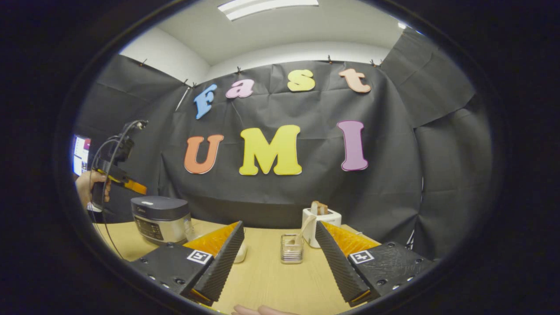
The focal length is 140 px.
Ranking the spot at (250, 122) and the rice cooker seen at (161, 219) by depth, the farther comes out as the spot at (250, 122).
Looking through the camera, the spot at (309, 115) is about 80.9 centimeters away.
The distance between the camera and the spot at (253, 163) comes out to 78.7 centimeters.
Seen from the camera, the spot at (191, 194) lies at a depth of 78.5 centimeters.
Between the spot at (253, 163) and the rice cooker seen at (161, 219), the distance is 57.0 centimeters.
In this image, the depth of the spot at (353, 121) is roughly 72.3 centimeters.
